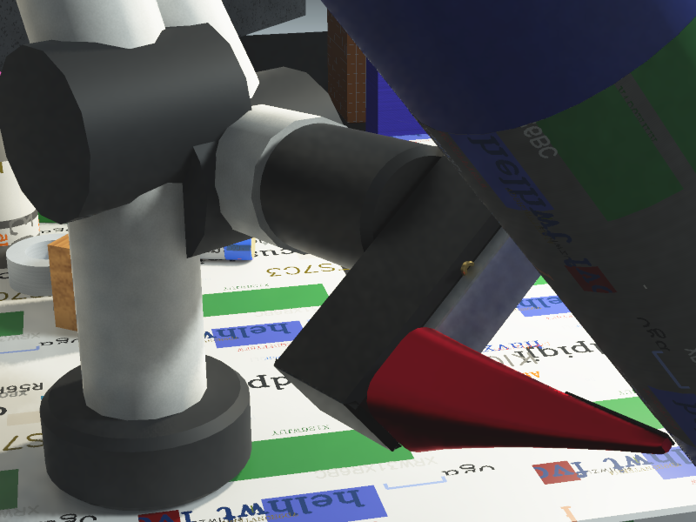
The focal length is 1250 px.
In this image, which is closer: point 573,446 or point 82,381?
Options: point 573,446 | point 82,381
point 573,446
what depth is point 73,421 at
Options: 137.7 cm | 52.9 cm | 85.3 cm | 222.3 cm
52.9 cm
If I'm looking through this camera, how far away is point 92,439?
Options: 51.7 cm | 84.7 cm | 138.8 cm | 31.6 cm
51.7 cm
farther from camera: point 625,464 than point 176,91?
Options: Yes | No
Yes
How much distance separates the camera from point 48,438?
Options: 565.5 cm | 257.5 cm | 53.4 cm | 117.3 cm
53.4 cm
